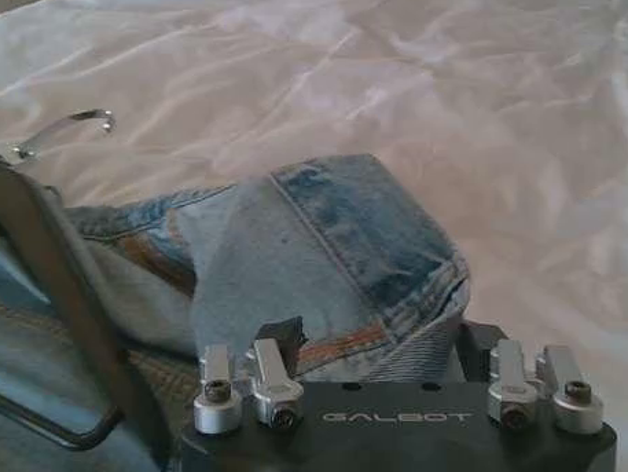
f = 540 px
Q: What depth does the camera see the point at (213,182) at? Measure in millimeters. Number only.
A: 456
Q: From where this photo was taken, how far away is the point at (577,8)? Measure in millimeters. Number only.
A: 952
Q: Say the depth of the point at (51,286). Measure in millimeters. Number only.
A: 317
Q: The point at (215,28) — depth? Measure in millimeters. Number only.
A: 729
Q: what is distance of the point at (246,70) to the camera
Measure in millimeters. Number only.
A: 624
Q: Between the point at (231,329) and the point at (592,69), what's closest to the camera?
A: point at (231,329)
Q: What is the distance between the point at (51,286) and the point at (215,28), measured point to point? Measure in millimeters. Number only.
A: 516
